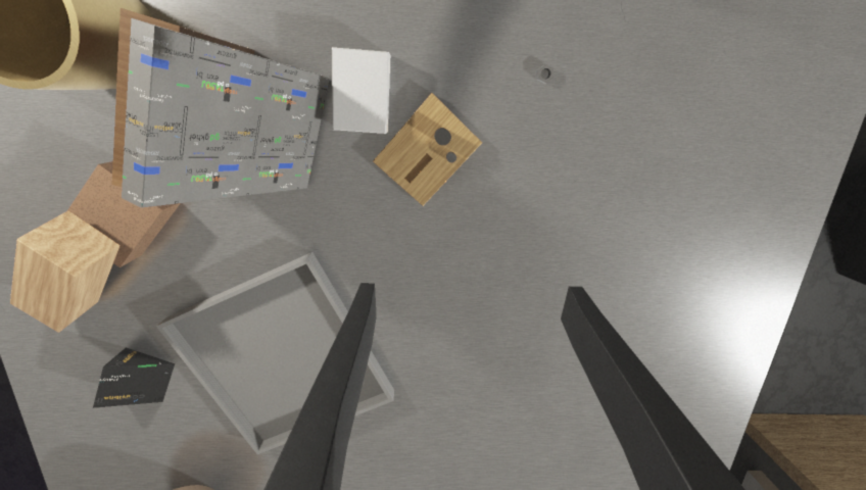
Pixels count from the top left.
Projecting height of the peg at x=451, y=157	0.3 in
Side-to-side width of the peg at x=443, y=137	0.5 in
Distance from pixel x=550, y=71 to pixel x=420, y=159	5.3 in
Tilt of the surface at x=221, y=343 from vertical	90 degrees
